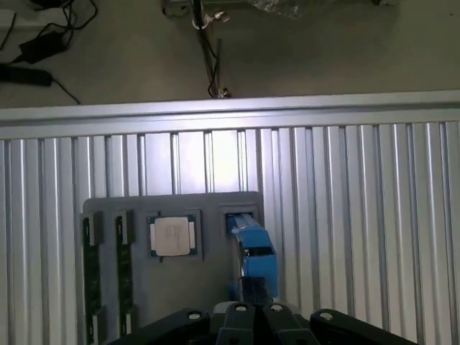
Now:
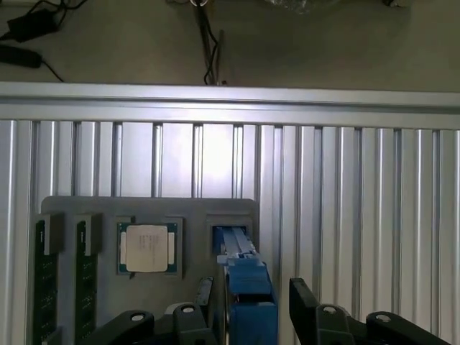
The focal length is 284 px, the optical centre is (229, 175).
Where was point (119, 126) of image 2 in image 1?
[142, 137]
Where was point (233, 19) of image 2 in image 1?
[229, 28]
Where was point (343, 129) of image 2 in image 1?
[329, 127]
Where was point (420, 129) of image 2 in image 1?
[395, 124]
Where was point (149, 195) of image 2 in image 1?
[170, 193]
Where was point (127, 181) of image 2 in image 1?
[151, 182]
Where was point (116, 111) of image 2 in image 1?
[139, 125]
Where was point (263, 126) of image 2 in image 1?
[262, 130]
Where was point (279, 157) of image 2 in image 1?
[277, 155]
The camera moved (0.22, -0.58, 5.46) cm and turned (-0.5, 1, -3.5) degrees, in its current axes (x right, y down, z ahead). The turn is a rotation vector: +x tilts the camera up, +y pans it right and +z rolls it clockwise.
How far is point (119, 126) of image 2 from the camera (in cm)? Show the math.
Same point in image 1: (142, 137)
Lens distortion: small
Without the rotation = (142, 137) rotated by (0.5, -1, 3.5) degrees = (139, 129)
Shift in x = 139 - 119 = 20 px
Pixels from centre = 139 - 229 = -90 px
Depth = (focal length * move right - pixels from centre * move ahead) / shift = (284 * 0.22 - (-90) * 5.46) / 20 = (62.48 - (-491.4)) / 20 = 553.88 / 20 = 27.7 cm
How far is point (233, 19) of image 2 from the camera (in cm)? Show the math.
Same point in image 1: (229, 28)
Lens distortion: small
Without the rotation = (229, 28) rotated by (0.5, -1, 3.5) degrees = (233, 25)
Shift in y = 25 - 19 = 6 px, too small to triangulate
Depth by eye ≈ 112.7 cm
